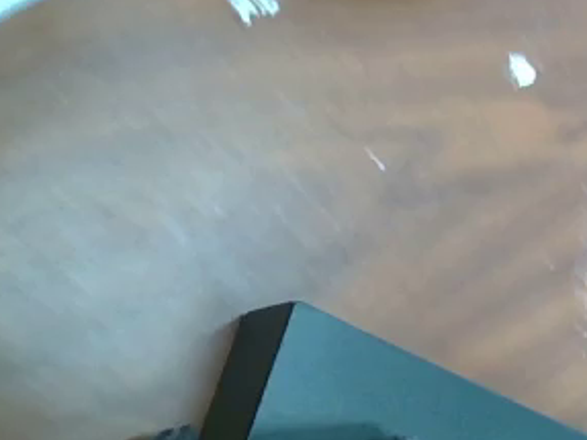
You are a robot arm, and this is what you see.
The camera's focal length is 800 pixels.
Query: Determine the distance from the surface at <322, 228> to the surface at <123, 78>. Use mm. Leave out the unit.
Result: 51
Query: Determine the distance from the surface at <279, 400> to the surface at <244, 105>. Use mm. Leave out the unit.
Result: 67
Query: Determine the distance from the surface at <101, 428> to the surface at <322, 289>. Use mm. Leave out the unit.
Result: 55
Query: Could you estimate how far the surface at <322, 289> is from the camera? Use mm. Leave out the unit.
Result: 175
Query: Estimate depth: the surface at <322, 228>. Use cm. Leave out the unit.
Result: 17.7
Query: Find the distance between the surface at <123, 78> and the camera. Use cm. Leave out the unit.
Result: 16.5
